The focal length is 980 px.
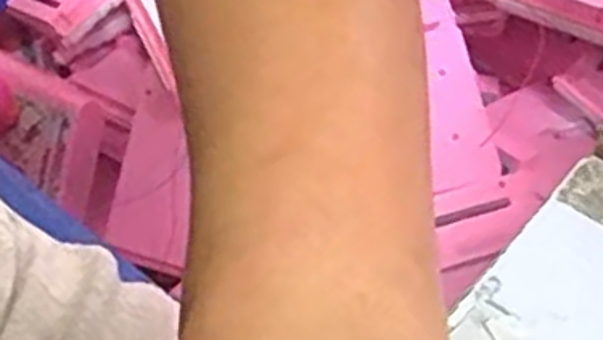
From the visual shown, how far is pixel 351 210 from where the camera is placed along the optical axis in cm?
20.7

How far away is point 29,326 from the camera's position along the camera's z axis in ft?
1.21

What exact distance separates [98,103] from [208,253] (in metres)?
0.60

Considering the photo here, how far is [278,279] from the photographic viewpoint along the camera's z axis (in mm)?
193

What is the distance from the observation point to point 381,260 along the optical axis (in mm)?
201

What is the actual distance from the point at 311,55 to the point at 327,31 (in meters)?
0.01

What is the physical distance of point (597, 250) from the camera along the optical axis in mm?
319

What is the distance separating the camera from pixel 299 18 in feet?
0.80

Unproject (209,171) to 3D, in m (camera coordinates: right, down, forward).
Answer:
(-0.020, 0.000, 0.217)

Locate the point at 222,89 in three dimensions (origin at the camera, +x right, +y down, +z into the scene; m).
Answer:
(-0.018, -0.019, 0.232)

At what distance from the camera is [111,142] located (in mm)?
782

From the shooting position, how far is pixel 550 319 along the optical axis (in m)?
0.30

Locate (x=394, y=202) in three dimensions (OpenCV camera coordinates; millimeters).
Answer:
(21, 7, 215)

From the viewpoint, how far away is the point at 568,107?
0.71 metres

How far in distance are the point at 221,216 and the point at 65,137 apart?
0.58 m
